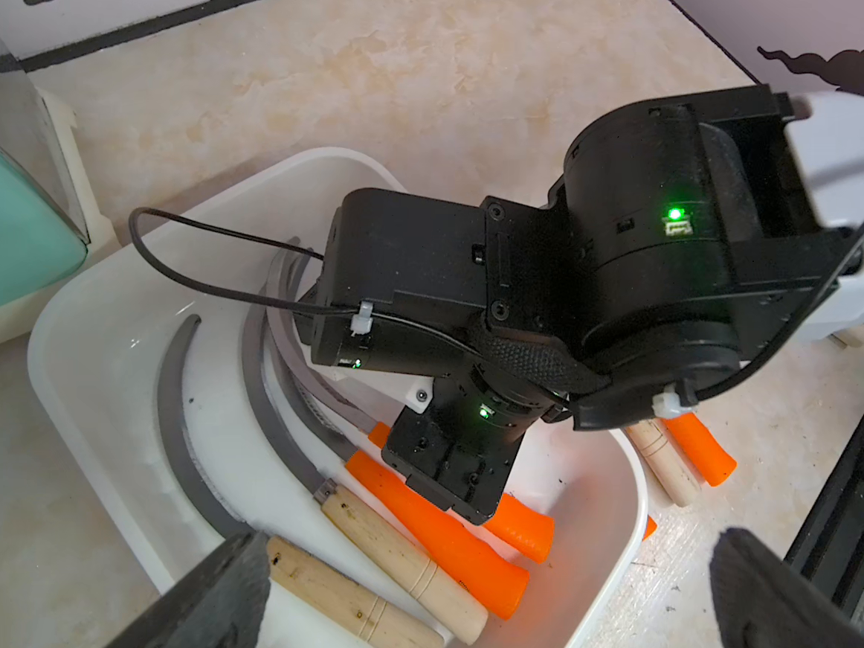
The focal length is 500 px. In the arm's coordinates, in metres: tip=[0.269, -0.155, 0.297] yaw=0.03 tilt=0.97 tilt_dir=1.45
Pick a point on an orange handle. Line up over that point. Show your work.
Orange handle: pixel (461, 553)
Spot straight below the gripper: (397, 561)
Error right in the image ≈ 0.043 m
Error up in the image ≈ 0.005 m
Image right, in the arm's axes = (cos(yaw), sin(yaw)) = (cos(0.03), sin(0.03)) = (1.000, 0.030)
Image up, in the arm's axes = (-sin(yaw), cos(yaw)) = (-0.030, 1.000)
Move = error right · image right + error up · image up = 0.043 · (1.000, 0.030) + 0.005 · (-0.030, 1.000) = (0.043, 0.006) m
Goal = tip + move = (0.269, -0.155) + (0.043, 0.006) = (0.312, -0.149) m
Distance to move = √(0.043² + 0.006²) = 0.043 m
Lined up before the move (within 0.02 m)? 0.043 ≥ 0.02, so no
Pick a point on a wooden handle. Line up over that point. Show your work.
Wooden handle: pixel (421, 578)
Spot straight below the gripper: (397, 561)
Error right in the image ≈ 0.017 m
Error up in the image ≈ -0.010 m
Image right, in the arm's axes = (cos(yaw), sin(yaw)) = (cos(0.03), sin(0.03)) = (1.000, 0.030)
Image up, in the arm's axes = (-sin(yaw), cos(yaw)) = (-0.030, 1.000)
Move = error right · image right + error up · image up = 0.017 · (1.000, 0.030) + (-0.010) · (-0.030, 1.000) = (0.017, -0.009) m
Goal = tip + move = (0.269, -0.155) + (0.017, -0.009) = (0.286, -0.164) m
Distance to move = √(0.017² + (-0.009)²) = 0.019 m
Lined up before the move (within 0.02 m)? 0.019 < 0.02, so yes
